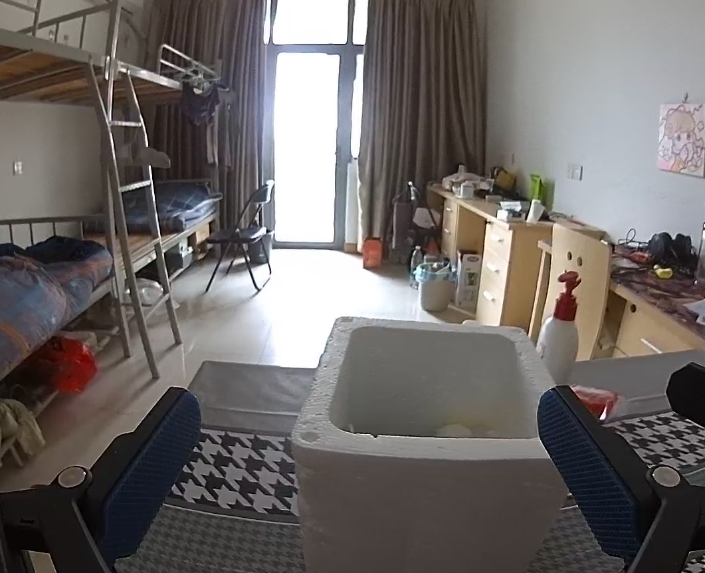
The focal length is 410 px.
**How far is the houndstooth-patterned table cloth located at (231, 478) from where the picture was taken?**
37.3 cm

**Estimate how far from the lens the white foam box located at (424, 445) is.**
21.1 cm

**Which is the more distant of the spot at (535, 252) and the spot at (246, 458)?**
the spot at (535, 252)

**Is it the case that the spot at (353, 40) is closer to the camera than the spot at (236, 555)?**
nope

